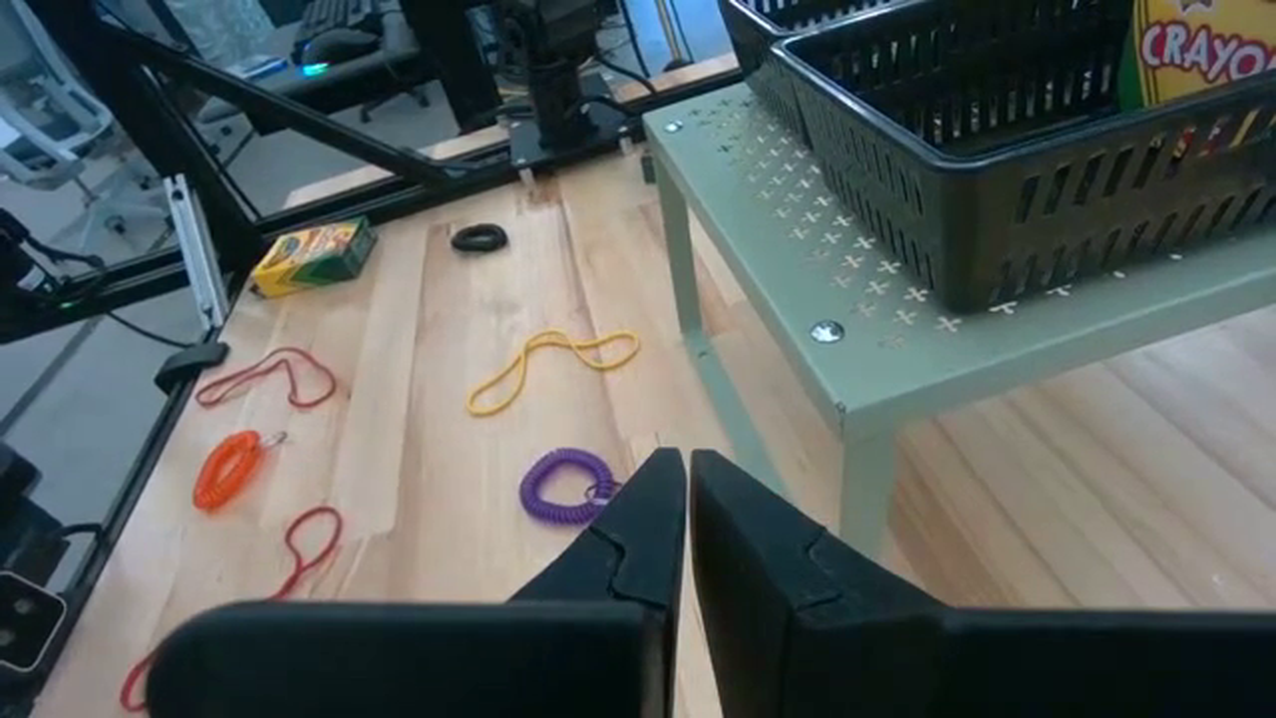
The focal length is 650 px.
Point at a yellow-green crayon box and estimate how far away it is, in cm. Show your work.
Position in the image: (316, 258)
Edges: (253, 271), (374, 243)
Apparent size = sqrt((374 - 253)**2 + (271 - 243)**2) = 124 px
Actual size ~ 11.4 cm
Depth = focal length * actual size / apparent size = 650 * 11.4 / 124 = 59.8 cm
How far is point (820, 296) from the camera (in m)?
0.19
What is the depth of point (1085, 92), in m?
0.23
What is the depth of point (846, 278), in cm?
19.7
